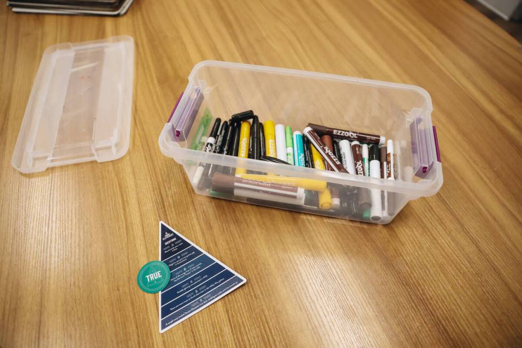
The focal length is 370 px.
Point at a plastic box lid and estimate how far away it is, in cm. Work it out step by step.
Location: (78, 105)
Endpoints: (34, 171), (124, 36)
Apparent size = √((124 − 34)² + (171 − 36)²) = 162 px
True size ≈ 24.9 cm
Distance from the camera = focal length × true size ÷ apparent size = 370 × 24.9 ÷ 162 = 56.9 cm
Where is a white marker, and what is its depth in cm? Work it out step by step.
Location: (375, 191)
Endpoints: (374, 145), (376, 220)
Apparent size = √((376 − 374)² + (220 − 145)²) = 75 px
True size ≈ 8.9 cm
Distance from the camera = focal length × true size ÷ apparent size = 370 × 8.9 ÷ 75 = 43.9 cm
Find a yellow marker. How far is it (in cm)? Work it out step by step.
Location: (288, 181)
Endpoints: (238, 176), (326, 185)
Apparent size = √((326 − 238)² + (185 − 176)²) = 88 px
True size ≈ 10.2 cm
Distance from the camera = focal length × true size ÷ apparent size = 370 × 10.2 ÷ 88 = 42.9 cm
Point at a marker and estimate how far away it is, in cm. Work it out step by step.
Location: (258, 189)
Endpoints: (212, 181), (303, 197)
Apparent size = √((303 − 212)² + (197 − 181)²) = 92 px
True size ≈ 11.0 cm
Distance from the camera = focal length × true size ÷ apparent size = 370 × 11.0 ÷ 92 = 44.2 cm
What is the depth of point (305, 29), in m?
0.68
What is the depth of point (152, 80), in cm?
59.9
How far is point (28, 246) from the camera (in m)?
0.44
